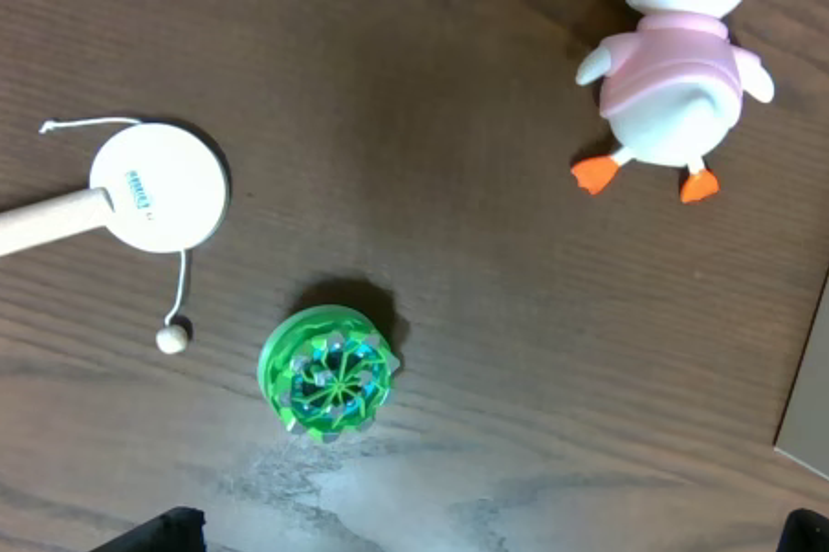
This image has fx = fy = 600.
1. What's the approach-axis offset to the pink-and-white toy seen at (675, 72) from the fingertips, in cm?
16.5 centimetres
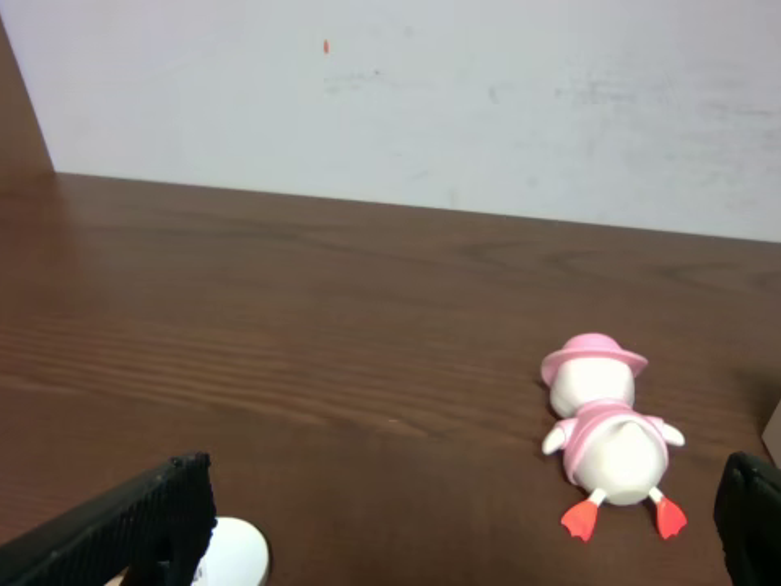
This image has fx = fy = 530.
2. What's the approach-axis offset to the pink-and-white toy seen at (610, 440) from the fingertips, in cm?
13.9 centimetres
